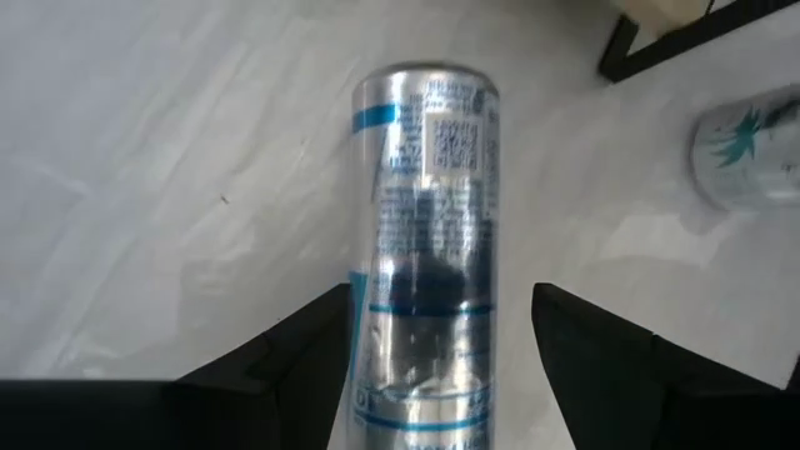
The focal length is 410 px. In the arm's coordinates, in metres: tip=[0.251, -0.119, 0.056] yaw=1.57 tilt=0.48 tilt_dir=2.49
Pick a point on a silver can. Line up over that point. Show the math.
Silver can: at (425, 238)
Where the gripper would land: (433, 297)
Error right in the picture ≈ -0.002 m
Error up in the picture ≈ 0.017 m
Picture right, in the arm's axes = (cos(yaw), sin(yaw)) = (cos(1.57), sin(1.57)) = (0.001, 1.000)
Picture up, in the arm's axes = (-sin(yaw), cos(yaw)) = (-1.000, 0.001)
Move = error right · picture right + error up · picture up = -0.002 · (0.001, 1.000) + 0.017 · (-1.000, 0.001) = (-0.017, -0.002) m
Target = tip + move = (0.251, -0.119) + (-0.017, -0.002) = (0.234, -0.121) m
Length of the move = √((-0.017)² + (-0.002)²) = 0.017 m
Lined up to begin with (within 0.02 m)? 0.017 < 0.02, so yes
